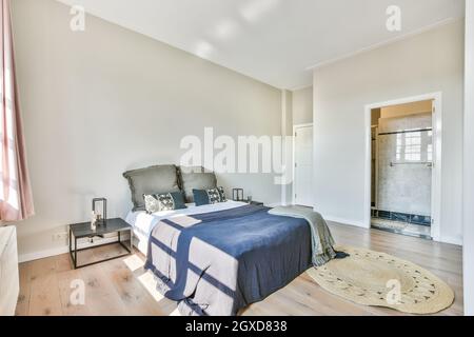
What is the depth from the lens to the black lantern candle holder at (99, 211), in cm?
299.0
